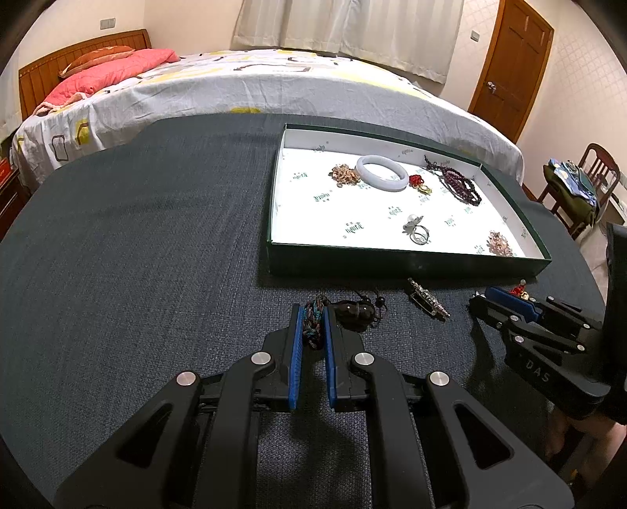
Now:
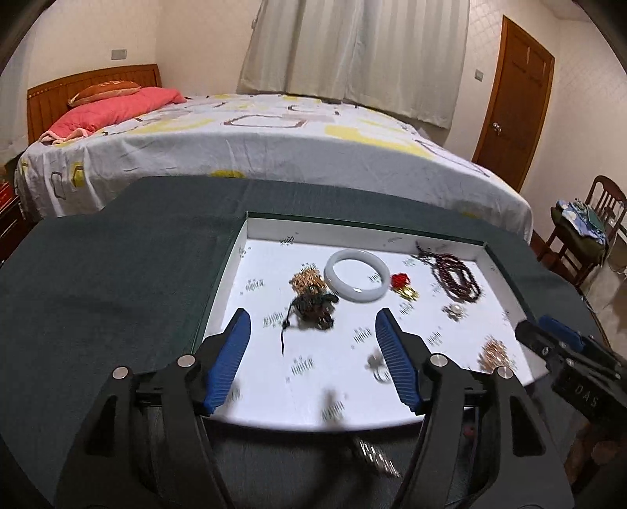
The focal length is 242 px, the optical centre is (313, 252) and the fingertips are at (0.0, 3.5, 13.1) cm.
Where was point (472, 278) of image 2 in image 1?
[473, 188]
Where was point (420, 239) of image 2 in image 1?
[428, 154]
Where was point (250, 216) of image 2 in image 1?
[288, 128]
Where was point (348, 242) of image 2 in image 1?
[369, 152]
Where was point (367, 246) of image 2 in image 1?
[385, 156]
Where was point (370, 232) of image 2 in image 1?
[387, 144]
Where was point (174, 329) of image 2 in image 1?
[232, 210]
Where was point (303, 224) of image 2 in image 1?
[333, 135]
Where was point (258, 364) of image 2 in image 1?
[317, 225]
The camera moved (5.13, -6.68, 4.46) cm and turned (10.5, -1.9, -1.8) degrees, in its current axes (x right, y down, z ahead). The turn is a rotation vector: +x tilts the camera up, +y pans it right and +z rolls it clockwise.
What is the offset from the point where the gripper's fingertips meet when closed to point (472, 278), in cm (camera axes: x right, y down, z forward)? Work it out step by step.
In image 1: (473, 188)
Lens distortion: too large to triangulate
Depth by eye ~ 25.8 cm
Right of the camera ~ 20.1 cm
Down from the camera ~ 3.3 cm
Offset = (right, down, depth) - fingertips = (20.1, 3.3, 25.8) - (0.0, 3.5, 13.1) = (20.1, -0.2, 12.7) cm
Would the fingertips close on that exact spot? no
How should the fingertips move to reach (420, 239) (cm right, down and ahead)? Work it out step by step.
In image 1: (428, 154)
Lens distortion: too large to triangulate
Depth by eye ~ 28.1 cm
Right of the camera ~ 13.3 cm
Down from the camera ~ -1.6 cm
Offset = (right, down, depth) - fingertips = (13.3, -1.6, 28.1) - (0.0, 3.5, 13.1) = (13.3, -5.1, 15.0) cm
Would the fingertips close on that exact spot? no
